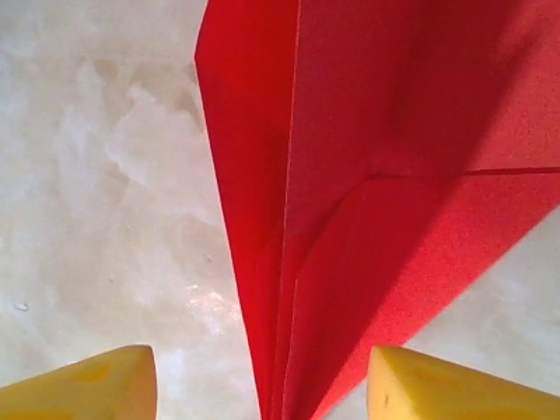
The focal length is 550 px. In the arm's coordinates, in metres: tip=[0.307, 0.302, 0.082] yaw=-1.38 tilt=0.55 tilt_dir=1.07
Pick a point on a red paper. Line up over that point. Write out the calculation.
Red paper: at (396, 48)
Spot straight below the gripper: (357, 273)
Error right in the image ≈ 0.010 m
Error up in the image ≈ 0.058 m
Image right, in the arm's axes = (cos(yaw), sin(yaw)) = (cos(-1.38), sin(-1.38)) = (0.190, -0.982)
Image up, in the arm's axes = (-sin(yaw), cos(yaw)) = (0.982, 0.190)
Move = error right × image right + error up × image up = 0.010 × (0.190, -0.982) + 0.058 × (0.982, 0.190) = (0.059, 0.001) m
Target = tip + move = (0.307, 0.302) + (0.059, 0.001) = (0.366, 0.303) m
Length of the move = √(0.059² + 0.001²) = 0.059 m
Lined up before moving (within 0.02 m)? 0.059 ≥ 0.02, so no
